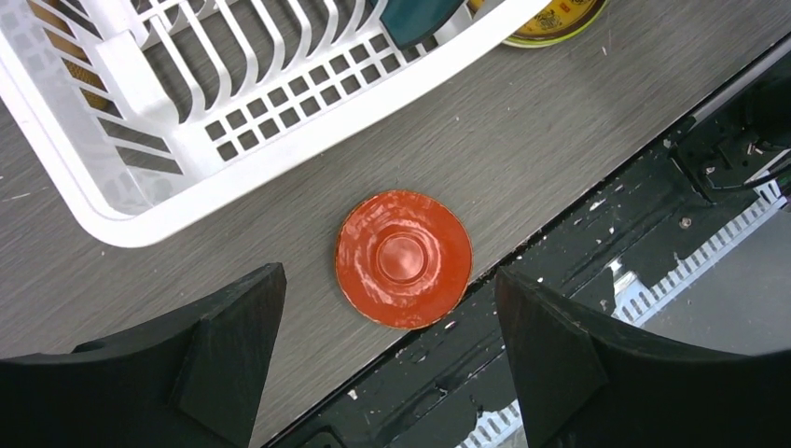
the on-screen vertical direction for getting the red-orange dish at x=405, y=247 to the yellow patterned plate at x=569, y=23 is up
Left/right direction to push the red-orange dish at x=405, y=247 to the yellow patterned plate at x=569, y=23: right.
